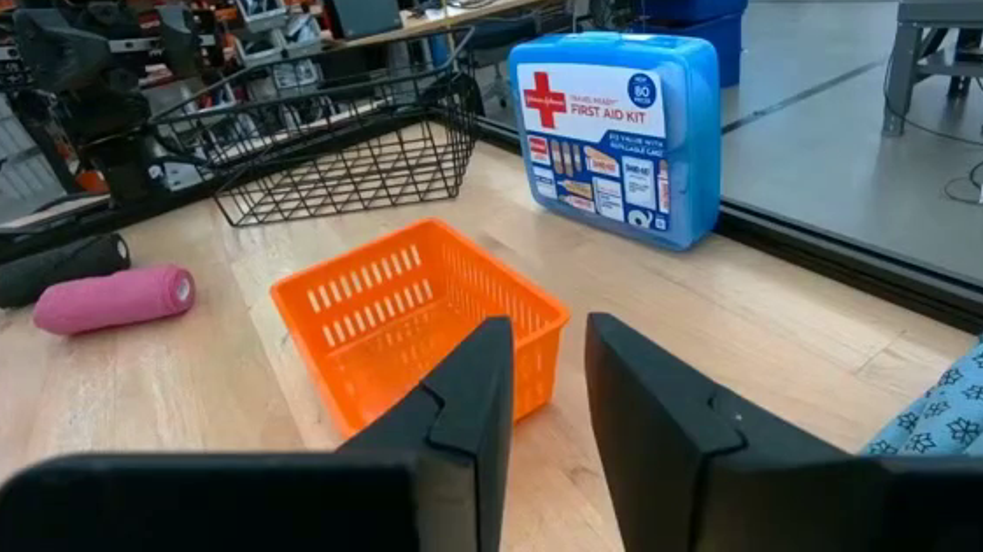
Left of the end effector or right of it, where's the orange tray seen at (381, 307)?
left

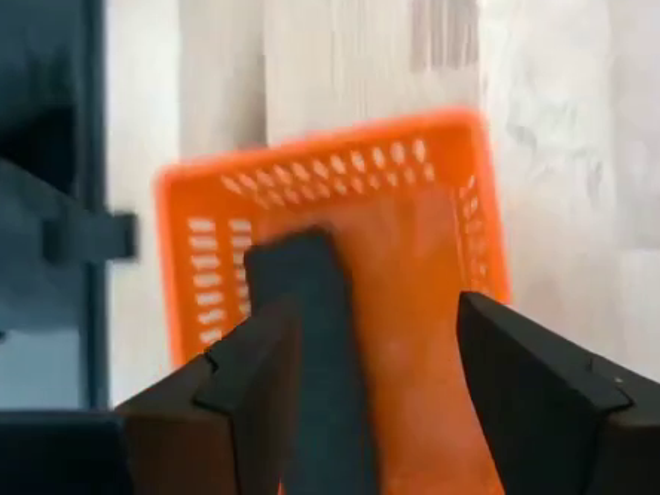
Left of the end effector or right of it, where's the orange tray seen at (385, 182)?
right

